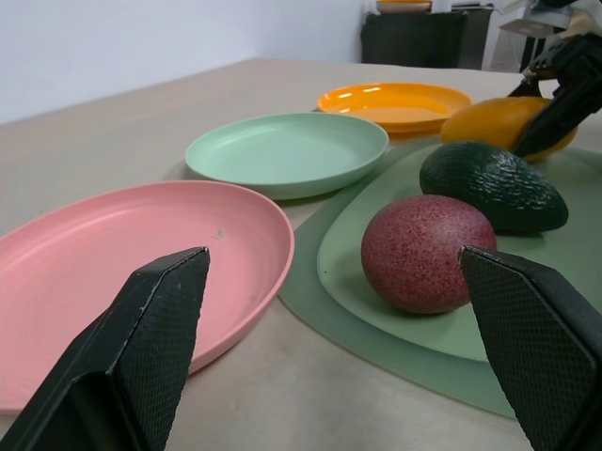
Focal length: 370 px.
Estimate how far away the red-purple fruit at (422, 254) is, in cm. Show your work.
Physical span ~ 5.7 cm
Endpoints: (396, 306), (451, 198)
Span in pixels = sqrt((451 - 396)**2 + (306 - 198)**2) = 121 px
Depth = focal length * physical span / span in pixels = 370 * 5.7 / 121 = 17.4 cm
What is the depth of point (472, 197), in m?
0.223
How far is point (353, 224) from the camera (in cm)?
25.4
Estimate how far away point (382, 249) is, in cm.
16.8
